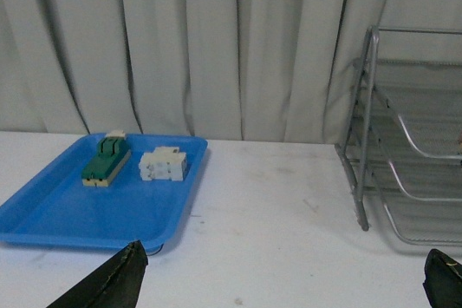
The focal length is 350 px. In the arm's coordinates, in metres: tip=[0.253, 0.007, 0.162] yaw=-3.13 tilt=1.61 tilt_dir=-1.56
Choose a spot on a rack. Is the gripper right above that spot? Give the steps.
Rack: pixel (409, 134)
Going straight down, the gripper lands: below the image
Offset right in the image ≈ 0.176 m
Offset up in the image ≈ 0.285 m
Image right, in the arm's axes = (cos(yaw), sin(yaw)) = (cos(-3.13), sin(-3.13)) = (-1.000, -0.012)
Image up, in the arm's axes = (-sin(yaw), cos(yaw)) = (0.012, -1.000)
Move = offset right * image right + offset up * image up = 0.176 * (-1.000, -0.012) + 0.285 * (0.012, -1.000) = (-0.173, -0.287) m
Goal = tip + move = (0.253, 0.007) + (-0.173, -0.287) = (0.080, -0.280) m
Distance to move = sqrt((-0.173)^2 + (-0.287)^2) = 0.335 m
Lined up (within 0.02 m)? 0.335 >= 0.02, so no
